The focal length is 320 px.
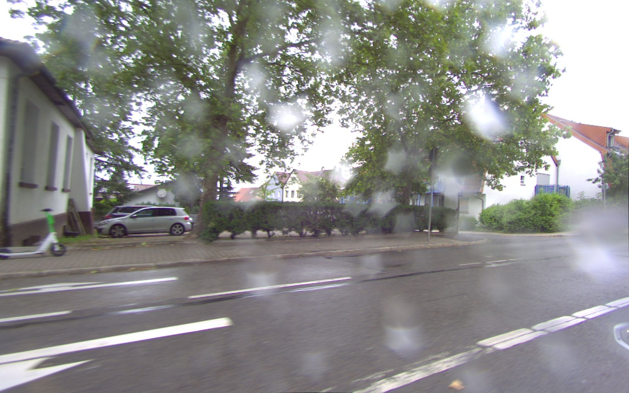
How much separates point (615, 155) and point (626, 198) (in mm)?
3560

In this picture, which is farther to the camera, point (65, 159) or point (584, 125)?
point (584, 125)

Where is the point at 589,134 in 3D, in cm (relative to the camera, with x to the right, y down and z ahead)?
(2755, -625, 3263)

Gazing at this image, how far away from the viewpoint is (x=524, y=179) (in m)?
31.5

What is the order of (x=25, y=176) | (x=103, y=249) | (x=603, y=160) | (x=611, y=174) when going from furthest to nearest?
(x=603, y=160), (x=611, y=174), (x=25, y=176), (x=103, y=249)

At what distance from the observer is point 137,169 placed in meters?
30.5

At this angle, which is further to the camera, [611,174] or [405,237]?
[611,174]

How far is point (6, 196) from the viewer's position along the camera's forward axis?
839cm

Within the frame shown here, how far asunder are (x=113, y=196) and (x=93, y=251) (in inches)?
1230

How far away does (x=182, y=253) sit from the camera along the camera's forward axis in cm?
839

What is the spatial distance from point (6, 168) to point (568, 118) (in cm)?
4817

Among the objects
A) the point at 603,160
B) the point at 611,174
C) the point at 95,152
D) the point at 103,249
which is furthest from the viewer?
the point at 603,160

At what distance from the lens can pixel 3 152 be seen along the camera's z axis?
8.35m

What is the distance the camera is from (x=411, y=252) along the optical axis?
946cm

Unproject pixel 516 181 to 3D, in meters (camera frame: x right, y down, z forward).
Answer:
(19.07, -1.57, 30.83)

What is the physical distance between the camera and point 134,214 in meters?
15.5

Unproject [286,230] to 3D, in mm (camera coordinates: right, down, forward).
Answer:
(-1124, 1122, 11966)

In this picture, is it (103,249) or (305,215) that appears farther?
(305,215)

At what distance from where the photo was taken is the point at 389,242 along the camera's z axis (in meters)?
11.3

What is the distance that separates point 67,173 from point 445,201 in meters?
19.3

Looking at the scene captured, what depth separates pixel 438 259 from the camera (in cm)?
821

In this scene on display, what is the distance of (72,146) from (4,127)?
9023 mm

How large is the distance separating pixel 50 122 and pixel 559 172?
4124 cm
